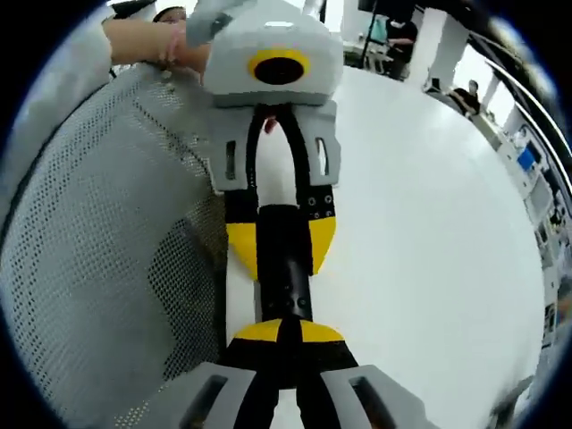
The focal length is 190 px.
whats closer to the camera the remote at (287,287) or point (398,234) -> remote at (287,287)
Tell me the depth offset from point (226,98) to point (369,254). Answer in centimeters. Just the number. -> 7.8
Figure out whether point (259,157) or point (416,244) is nearer the camera. -> point (416,244)
